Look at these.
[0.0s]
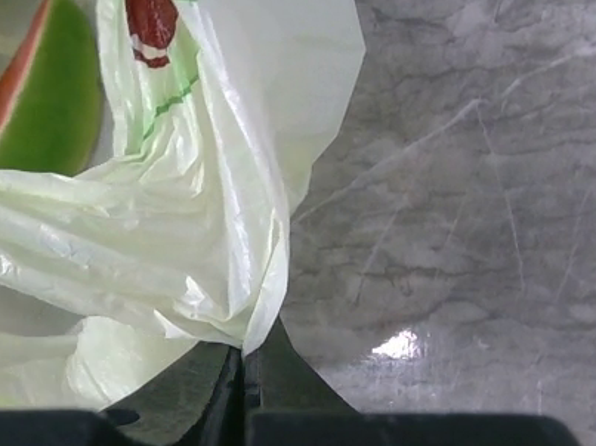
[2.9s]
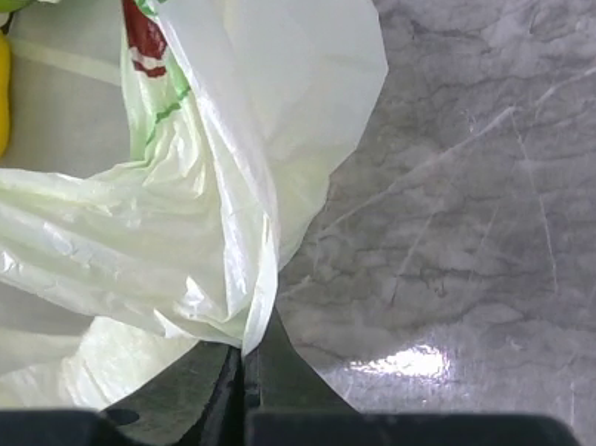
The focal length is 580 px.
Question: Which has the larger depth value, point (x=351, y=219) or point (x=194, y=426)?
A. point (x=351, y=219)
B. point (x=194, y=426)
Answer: A

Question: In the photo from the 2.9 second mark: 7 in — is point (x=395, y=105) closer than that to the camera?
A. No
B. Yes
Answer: A

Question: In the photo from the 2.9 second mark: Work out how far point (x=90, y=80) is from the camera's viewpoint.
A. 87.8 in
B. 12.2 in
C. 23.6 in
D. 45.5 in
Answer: B

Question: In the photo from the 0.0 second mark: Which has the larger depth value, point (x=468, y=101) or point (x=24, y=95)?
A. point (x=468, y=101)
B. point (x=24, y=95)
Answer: B

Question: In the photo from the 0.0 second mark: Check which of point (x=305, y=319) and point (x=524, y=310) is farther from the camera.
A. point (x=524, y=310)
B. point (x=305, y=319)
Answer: B

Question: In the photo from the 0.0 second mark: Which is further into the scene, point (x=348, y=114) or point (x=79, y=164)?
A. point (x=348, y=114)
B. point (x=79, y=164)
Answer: B

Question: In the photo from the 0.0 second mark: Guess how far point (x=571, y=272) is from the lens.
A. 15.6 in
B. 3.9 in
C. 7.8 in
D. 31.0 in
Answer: C

